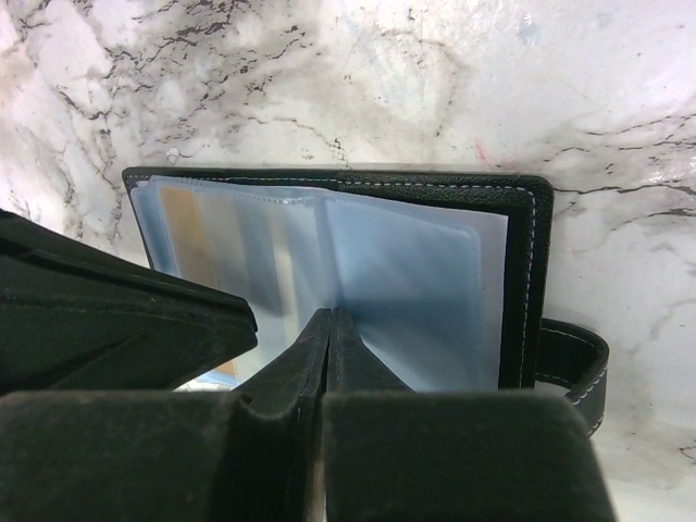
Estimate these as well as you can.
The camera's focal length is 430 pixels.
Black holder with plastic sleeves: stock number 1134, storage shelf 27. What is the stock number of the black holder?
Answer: 1134
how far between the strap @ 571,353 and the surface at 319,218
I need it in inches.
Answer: 3.2
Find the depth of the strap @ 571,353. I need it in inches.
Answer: 4.5
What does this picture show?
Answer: Dark gripper fingers reach over a stitched black holder with clear plastic sleeves, lying on a white marbled surface.
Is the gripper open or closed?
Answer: The gripper looks open, with a gap between its fingers.
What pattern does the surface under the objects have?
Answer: White marble with dark veins
